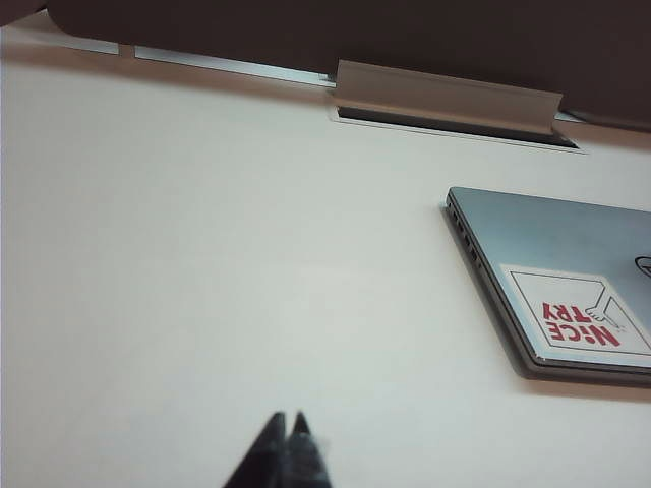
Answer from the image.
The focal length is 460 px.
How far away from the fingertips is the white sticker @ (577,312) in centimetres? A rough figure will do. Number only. 30
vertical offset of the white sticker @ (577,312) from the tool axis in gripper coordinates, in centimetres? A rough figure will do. down 12
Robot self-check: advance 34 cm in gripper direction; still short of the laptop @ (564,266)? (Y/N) N
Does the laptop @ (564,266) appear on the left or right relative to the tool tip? right
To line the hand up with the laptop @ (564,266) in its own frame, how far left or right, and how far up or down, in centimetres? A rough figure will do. right 19; down 12
